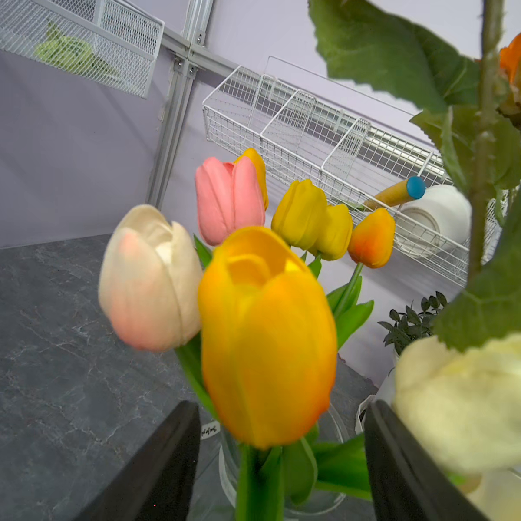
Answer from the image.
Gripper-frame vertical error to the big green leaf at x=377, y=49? In the gripper's own frame, the vertical correction needed to align with the big green leaf at x=377, y=49 is 3.9 in up.
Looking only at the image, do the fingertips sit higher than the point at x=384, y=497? Yes.
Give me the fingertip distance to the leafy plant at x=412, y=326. About 14.3 in from the leafy plant at x=412, y=326.
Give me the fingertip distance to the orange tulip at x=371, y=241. About 5.7 in from the orange tulip at x=371, y=241.
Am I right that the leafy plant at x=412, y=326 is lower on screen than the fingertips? No.
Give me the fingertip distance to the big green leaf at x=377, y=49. About 4.2 in from the big green leaf at x=377, y=49.
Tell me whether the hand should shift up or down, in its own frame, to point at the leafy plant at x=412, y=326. In the gripper's own frame, pointing straight at the leafy plant at x=412, y=326 requires the gripper to move down.
